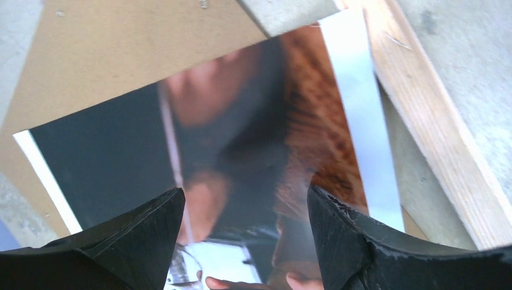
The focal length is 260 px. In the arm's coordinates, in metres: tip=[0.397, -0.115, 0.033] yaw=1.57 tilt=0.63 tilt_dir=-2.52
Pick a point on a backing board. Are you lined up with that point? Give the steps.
Backing board: pixel (121, 48)
Where the gripper would land if lowered vertically: (256, 180)
Offset right in the image ≈ -0.096 m
Offset up in the image ≈ 0.078 m
Image right, in the arm's axes = (cos(yaw), sin(yaw)) = (cos(1.57), sin(1.57)) = (0.001, 1.000)
Image up, in the arm's axes = (-sin(yaw), cos(yaw)) = (-1.000, 0.001)
Move = offset right × image right + offset up × image up = -0.096 × (0.001, 1.000) + 0.078 × (-1.000, 0.001) = (-0.078, -0.096) m
Target = tip + move = (0.397, -0.115) + (-0.078, -0.096) = (0.319, -0.211) m
Distance to move = √((-0.078)² + (-0.096)²) = 0.124 m
Lined up (within 0.02 m)? 0.124 ≥ 0.02, so no
